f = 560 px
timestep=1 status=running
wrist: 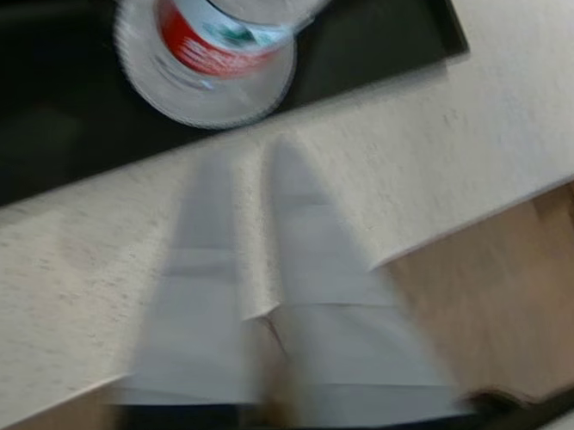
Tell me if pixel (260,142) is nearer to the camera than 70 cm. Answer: yep
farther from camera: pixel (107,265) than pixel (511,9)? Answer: nope
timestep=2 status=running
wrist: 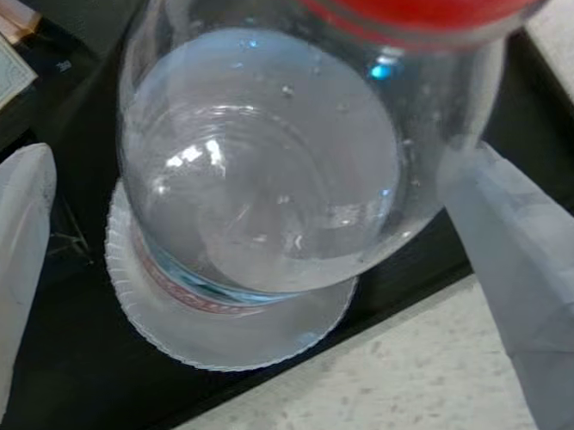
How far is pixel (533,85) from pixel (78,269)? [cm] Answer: 23.2 cm
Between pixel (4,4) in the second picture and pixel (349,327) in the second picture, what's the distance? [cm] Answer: 18.4 cm
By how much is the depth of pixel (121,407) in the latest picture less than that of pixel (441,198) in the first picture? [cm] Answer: 18.2 cm
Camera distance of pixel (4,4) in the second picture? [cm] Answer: 17.2 cm
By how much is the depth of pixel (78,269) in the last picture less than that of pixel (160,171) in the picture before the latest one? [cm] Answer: 10.6 cm
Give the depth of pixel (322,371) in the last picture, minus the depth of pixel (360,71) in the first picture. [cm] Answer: -13.5 cm
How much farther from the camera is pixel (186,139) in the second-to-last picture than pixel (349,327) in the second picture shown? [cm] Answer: 7.7 cm
